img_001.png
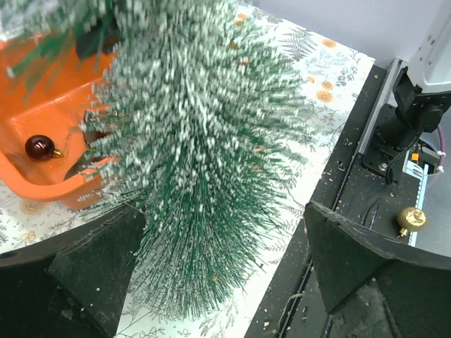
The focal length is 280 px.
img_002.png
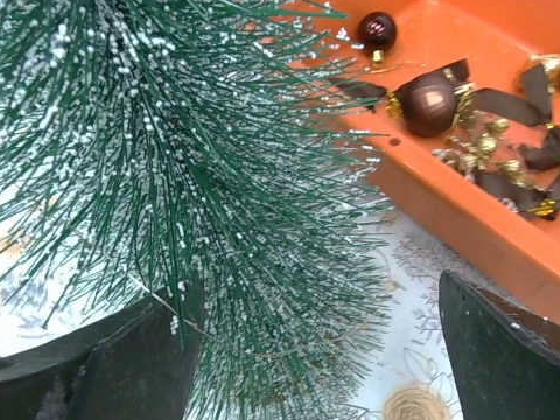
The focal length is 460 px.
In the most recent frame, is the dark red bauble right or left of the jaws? Right
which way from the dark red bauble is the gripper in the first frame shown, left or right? Right
